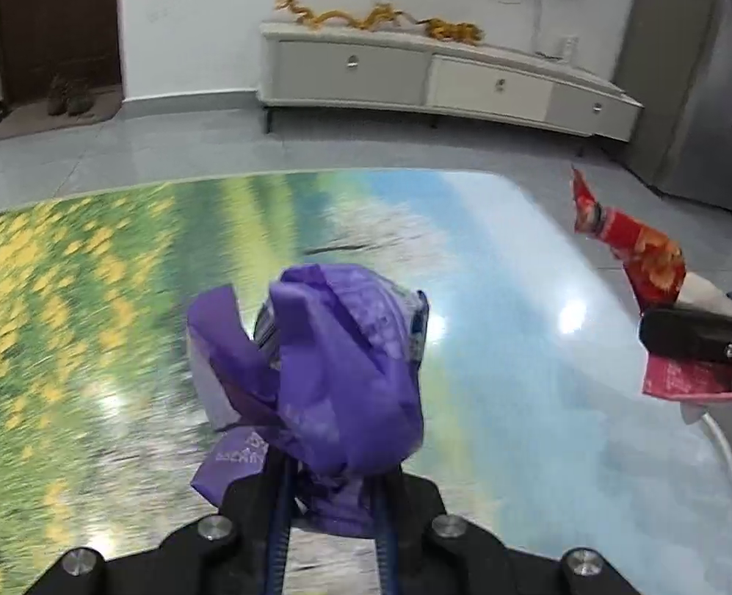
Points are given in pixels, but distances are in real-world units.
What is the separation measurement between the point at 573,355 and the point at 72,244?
15.63 inches

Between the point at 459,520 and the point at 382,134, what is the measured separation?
1817 millimetres

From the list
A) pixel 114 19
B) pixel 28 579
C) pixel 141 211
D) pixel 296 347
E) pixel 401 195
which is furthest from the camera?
pixel 114 19

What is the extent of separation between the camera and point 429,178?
0.451 m

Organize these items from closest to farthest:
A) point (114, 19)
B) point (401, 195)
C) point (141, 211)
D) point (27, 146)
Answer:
point (141, 211) < point (401, 195) < point (27, 146) < point (114, 19)

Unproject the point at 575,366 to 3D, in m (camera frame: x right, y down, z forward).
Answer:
(0.146, 0.046, 0.286)

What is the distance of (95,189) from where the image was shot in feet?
4.057

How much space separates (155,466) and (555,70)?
2.111m

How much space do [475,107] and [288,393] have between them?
6.327ft

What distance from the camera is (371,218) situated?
0.381 meters

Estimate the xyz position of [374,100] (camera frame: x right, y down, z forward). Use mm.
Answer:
(41, -773, 1651)

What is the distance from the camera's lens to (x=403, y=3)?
163.3 centimetres

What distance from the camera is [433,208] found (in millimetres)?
409

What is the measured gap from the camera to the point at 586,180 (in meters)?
1.809

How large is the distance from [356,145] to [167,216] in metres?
1.404

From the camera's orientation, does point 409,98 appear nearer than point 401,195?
No

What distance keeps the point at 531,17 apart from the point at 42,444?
2.331 metres

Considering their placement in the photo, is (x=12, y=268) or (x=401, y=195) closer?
(x=12, y=268)

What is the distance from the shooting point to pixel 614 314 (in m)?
0.337

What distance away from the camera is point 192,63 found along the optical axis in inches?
64.05

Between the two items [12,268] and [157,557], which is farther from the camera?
[12,268]

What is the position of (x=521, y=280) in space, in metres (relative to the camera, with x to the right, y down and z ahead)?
(0.125, -0.014, 0.348)

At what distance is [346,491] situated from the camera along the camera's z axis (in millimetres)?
103
